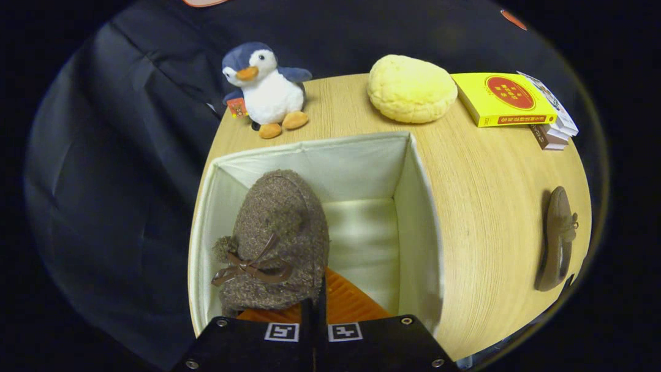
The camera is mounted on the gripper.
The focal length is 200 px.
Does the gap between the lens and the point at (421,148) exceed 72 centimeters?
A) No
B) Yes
A

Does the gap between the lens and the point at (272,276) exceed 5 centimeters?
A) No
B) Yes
B

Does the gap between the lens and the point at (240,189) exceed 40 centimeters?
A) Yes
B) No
B

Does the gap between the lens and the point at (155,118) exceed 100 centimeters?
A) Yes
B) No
B

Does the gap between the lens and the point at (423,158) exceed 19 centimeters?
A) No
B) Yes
B

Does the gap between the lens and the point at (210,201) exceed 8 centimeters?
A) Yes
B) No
A

